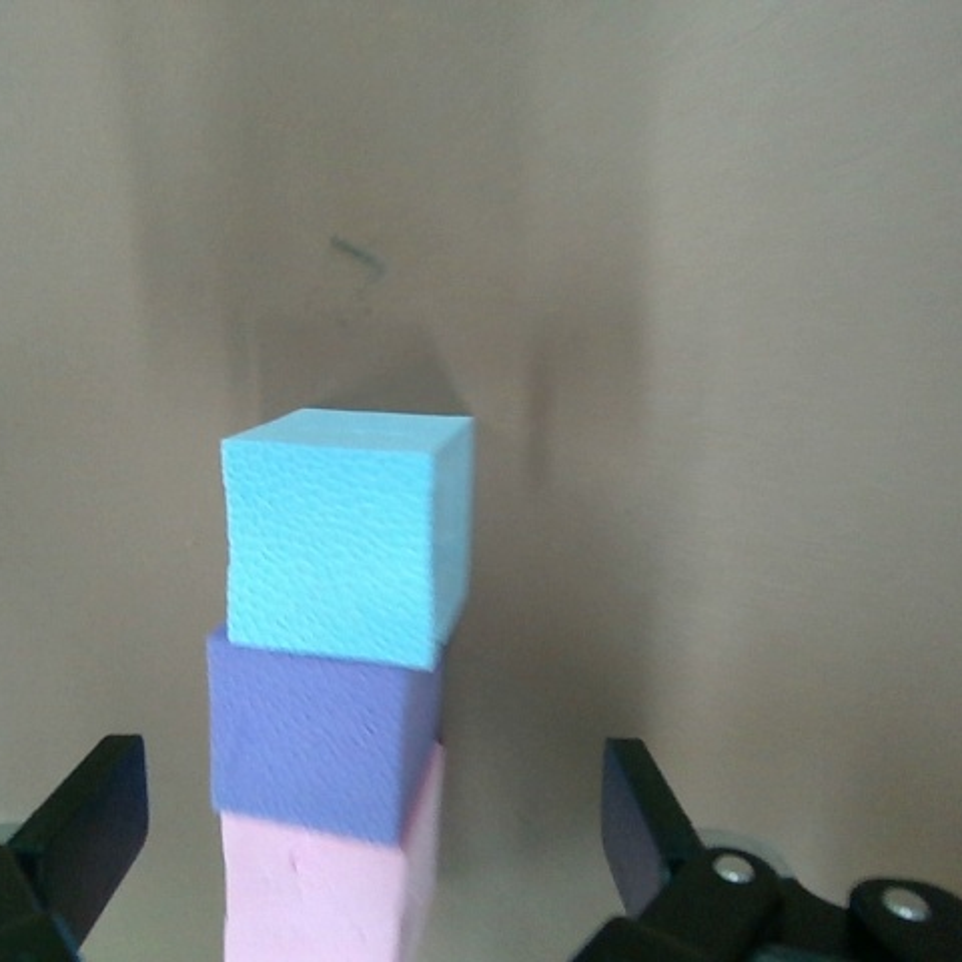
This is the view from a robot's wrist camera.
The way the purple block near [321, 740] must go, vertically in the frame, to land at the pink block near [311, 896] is down.
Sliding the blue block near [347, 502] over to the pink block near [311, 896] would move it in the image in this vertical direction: down.
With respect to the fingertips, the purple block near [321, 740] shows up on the left side of the frame.
